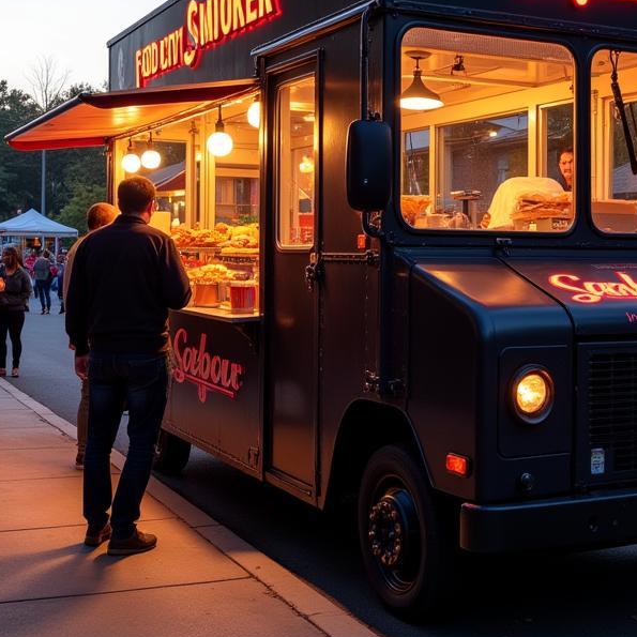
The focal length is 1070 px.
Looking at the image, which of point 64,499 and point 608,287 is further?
point 64,499

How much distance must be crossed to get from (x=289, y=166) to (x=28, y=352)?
13955mm

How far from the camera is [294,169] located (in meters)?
5.98

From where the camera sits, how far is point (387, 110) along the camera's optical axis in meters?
4.87

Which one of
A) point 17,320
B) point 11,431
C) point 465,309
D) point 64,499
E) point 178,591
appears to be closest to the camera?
point 465,309

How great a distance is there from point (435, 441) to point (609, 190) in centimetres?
187

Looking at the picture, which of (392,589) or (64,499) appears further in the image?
(64,499)

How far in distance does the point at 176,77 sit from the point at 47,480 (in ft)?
10.1

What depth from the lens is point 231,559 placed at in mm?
5726

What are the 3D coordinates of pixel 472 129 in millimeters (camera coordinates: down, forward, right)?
(-1123, 6235, 915)

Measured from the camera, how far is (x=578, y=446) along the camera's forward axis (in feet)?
14.6

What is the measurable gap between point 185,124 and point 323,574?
4138 mm

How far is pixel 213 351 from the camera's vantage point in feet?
23.1

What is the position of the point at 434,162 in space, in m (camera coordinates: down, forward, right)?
(-0.88, 5.97, 0.65)

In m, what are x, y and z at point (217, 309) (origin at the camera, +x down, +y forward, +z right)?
(-0.06, 6.95, -0.65)

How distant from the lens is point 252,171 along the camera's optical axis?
24.5ft

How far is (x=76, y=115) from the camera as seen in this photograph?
8.39m

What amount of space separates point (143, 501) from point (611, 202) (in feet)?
11.7

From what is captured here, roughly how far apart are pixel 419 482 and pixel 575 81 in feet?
7.11

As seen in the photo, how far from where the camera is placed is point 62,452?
29.1 feet

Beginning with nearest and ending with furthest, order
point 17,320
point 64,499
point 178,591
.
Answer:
point 178,591, point 64,499, point 17,320

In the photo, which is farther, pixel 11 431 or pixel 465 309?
pixel 11 431

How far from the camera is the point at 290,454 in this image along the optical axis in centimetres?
592
